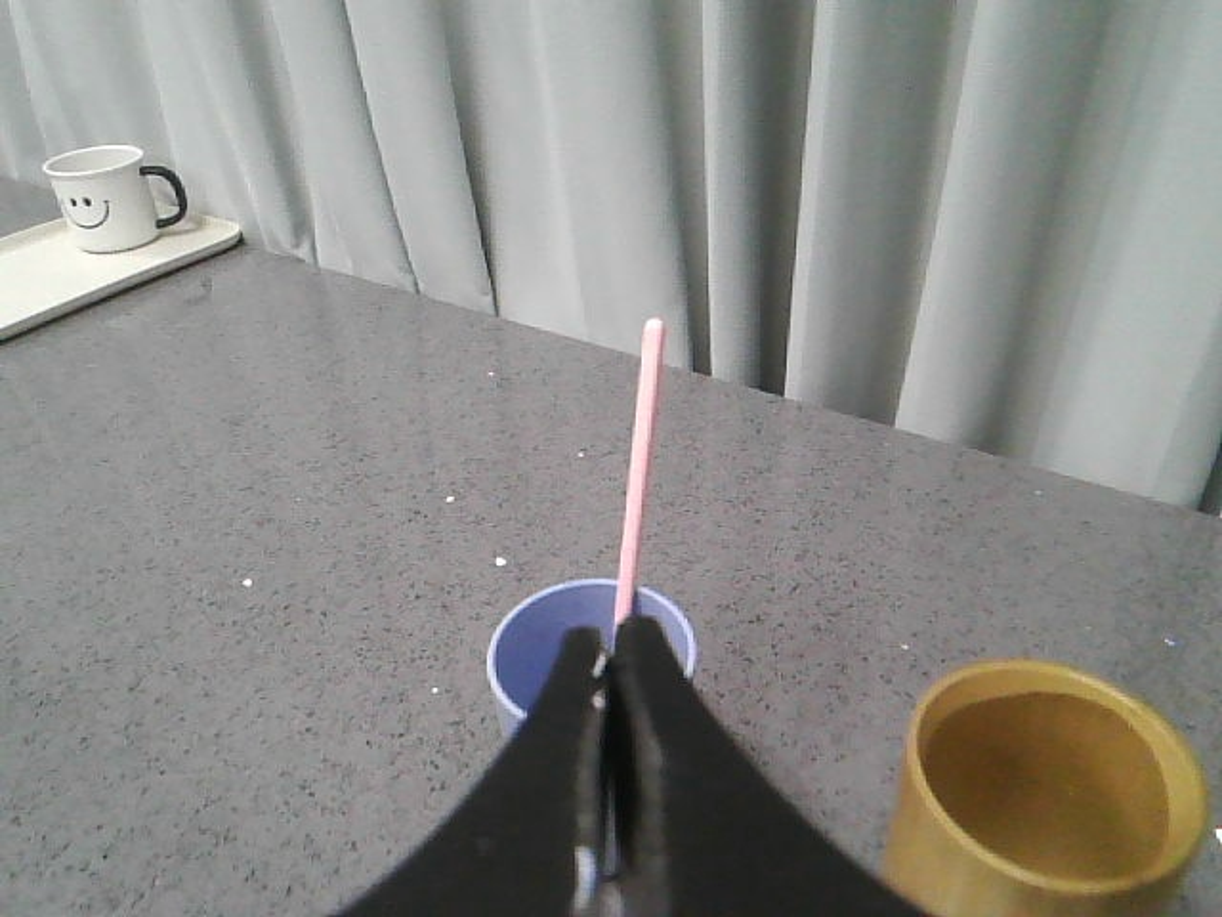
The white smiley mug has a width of 0.12 meters.
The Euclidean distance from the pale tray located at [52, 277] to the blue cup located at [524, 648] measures 0.80 meters.
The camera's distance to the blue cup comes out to 0.37 meters.
